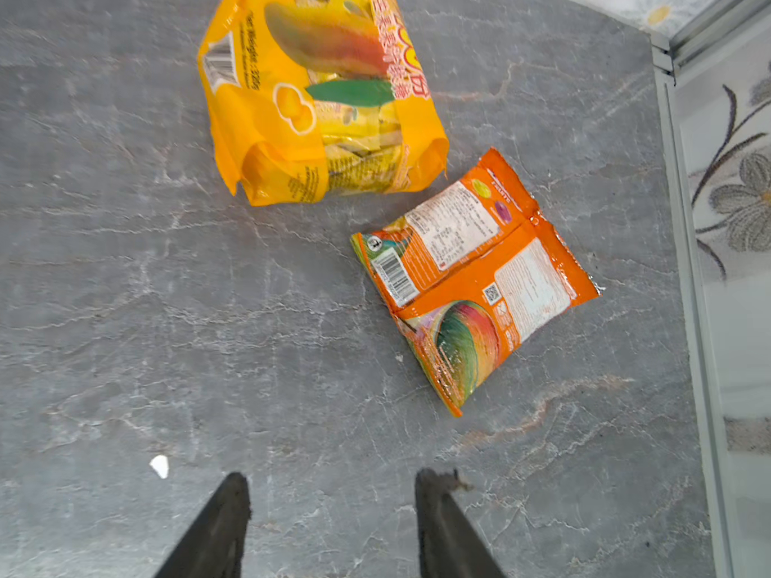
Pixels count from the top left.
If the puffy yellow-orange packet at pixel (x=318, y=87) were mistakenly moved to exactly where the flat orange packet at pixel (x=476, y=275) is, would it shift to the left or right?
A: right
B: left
A: right

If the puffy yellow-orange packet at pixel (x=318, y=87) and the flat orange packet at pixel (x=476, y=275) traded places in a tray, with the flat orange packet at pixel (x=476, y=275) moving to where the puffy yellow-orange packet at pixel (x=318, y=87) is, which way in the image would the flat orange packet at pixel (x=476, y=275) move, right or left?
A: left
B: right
A: left

